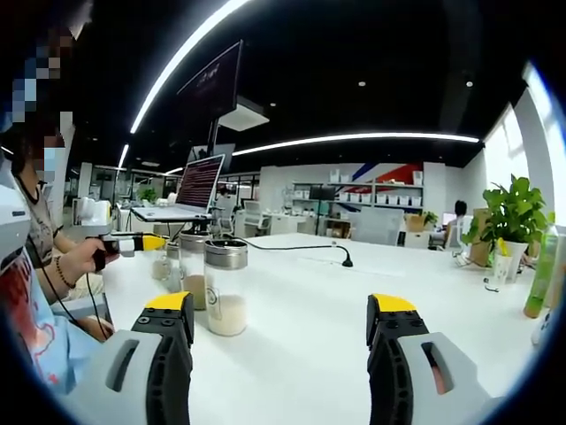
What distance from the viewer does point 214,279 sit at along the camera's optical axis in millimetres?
193

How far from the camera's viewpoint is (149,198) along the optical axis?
95.11 inches

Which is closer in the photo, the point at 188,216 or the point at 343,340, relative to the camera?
the point at 343,340

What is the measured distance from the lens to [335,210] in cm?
545.1

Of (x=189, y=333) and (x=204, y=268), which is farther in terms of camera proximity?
(x=204, y=268)

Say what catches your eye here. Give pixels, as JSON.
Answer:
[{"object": "black cable", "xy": [301, 248]}, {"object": "small bottle", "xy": [163, 262]}]

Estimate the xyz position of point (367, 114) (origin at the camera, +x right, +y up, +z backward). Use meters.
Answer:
(1.598, 1.797, -2.835)

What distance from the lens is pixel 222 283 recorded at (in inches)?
7.60

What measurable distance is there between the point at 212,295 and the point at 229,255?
0.182ft

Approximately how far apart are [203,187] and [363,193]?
4.978m

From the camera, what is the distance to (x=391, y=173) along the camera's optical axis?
4.483m

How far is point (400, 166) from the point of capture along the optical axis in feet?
14.189

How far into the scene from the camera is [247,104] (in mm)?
2698

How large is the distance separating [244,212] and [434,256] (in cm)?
374.6

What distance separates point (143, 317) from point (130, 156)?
6304 millimetres

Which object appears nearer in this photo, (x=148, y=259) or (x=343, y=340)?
(x=343, y=340)

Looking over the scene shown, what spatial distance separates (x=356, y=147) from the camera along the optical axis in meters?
4.592

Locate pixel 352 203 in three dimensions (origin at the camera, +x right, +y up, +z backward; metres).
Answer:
(2.048, 0.254, -5.063)
